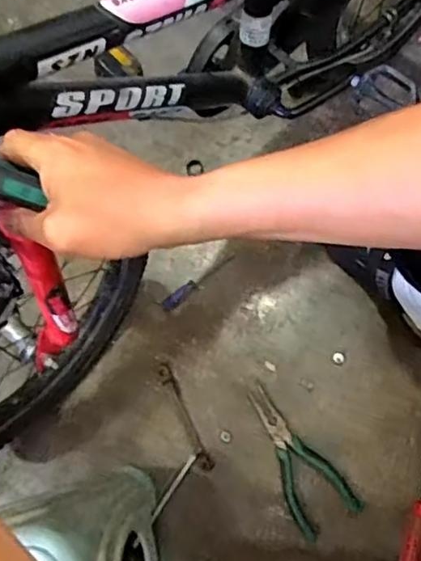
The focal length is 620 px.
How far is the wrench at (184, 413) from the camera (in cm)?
82.4
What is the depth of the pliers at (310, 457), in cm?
78.8
